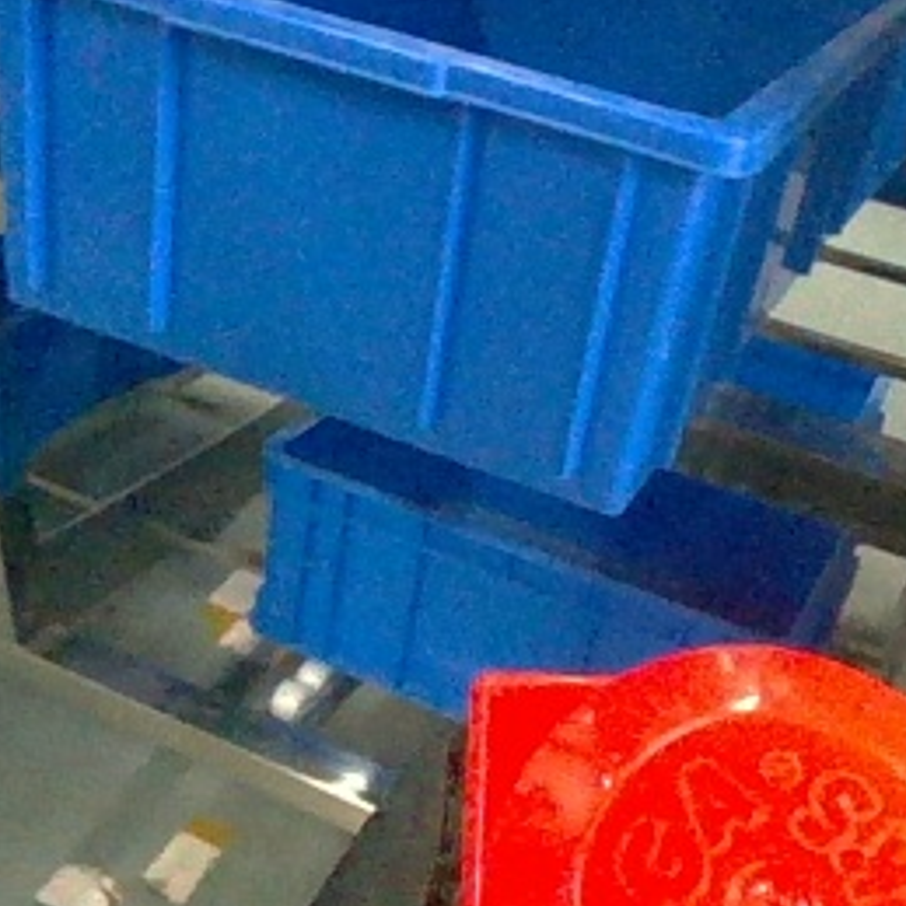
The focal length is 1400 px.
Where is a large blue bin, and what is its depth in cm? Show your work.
Location: (425, 571)
Endpoints: (270, 547), (826, 634)
Size in the image = sqrt((826 - 270)^2 + (634 - 547)^2) = 563 px
True size: about 43.0 cm
Depth = focal length * true size / size in the image = 1400 * 43.0 / 563 = 106.9 cm
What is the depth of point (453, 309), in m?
0.573
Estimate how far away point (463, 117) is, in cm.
53.0
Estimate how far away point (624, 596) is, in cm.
97.6
